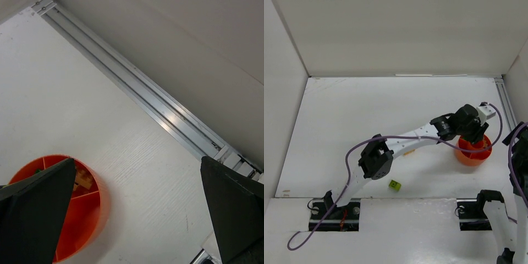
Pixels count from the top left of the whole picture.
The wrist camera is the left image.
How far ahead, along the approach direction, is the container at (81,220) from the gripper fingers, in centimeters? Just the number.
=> 4
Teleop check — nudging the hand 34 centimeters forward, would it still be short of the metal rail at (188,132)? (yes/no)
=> no
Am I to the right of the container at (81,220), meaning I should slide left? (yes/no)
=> yes
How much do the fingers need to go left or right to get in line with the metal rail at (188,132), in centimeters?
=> right 10
